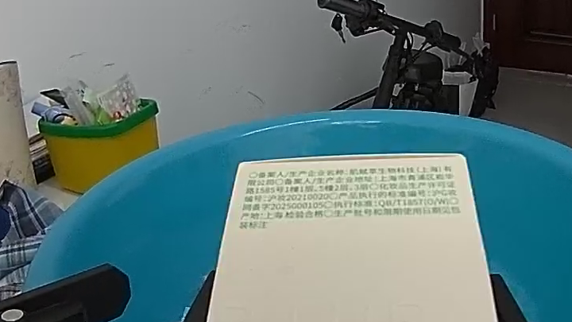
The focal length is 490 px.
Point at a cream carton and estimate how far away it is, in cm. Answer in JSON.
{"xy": [353, 261], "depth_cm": 10.0}
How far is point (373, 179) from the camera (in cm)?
11.5
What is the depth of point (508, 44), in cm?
383.4
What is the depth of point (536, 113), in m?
2.96
